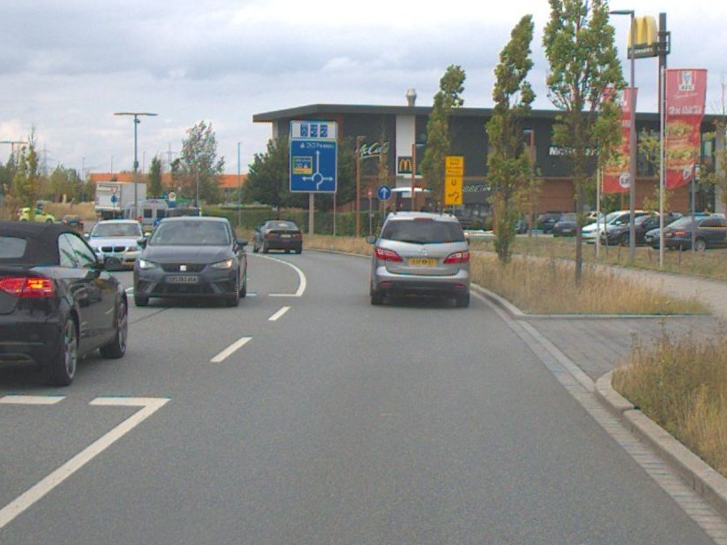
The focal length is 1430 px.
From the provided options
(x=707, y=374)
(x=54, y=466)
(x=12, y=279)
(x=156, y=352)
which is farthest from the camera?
(x=156, y=352)

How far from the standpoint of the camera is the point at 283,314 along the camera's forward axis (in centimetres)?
2243

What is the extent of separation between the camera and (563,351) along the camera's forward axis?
1685cm

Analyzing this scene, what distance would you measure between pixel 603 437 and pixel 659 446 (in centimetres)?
61

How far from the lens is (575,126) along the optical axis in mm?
26849

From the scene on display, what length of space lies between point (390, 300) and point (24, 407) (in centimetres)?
1529

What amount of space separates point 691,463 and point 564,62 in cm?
1873

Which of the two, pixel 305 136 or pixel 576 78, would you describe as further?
pixel 305 136

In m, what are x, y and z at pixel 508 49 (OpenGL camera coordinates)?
(3.77, 5.56, -37.17)

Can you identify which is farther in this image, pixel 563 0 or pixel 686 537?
pixel 563 0

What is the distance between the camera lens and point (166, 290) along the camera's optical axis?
77.1 ft

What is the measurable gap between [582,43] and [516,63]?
35.7 feet

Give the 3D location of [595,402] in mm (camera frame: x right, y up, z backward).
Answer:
(2012, -1074, -12488)

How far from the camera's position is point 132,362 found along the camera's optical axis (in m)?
15.0

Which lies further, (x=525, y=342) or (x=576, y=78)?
(x=576, y=78)

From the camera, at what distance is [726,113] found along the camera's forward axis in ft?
151

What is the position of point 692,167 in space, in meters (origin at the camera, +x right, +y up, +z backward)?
(11.49, 3.49, -49.74)

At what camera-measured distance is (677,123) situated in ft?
162

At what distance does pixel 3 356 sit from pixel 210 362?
10.6 ft

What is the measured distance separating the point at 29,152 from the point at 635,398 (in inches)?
2230

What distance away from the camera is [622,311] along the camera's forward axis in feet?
73.7

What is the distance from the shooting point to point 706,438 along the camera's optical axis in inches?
371

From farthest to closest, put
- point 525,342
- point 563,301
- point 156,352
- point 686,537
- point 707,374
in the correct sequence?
point 563,301 → point 525,342 → point 156,352 → point 707,374 → point 686,537
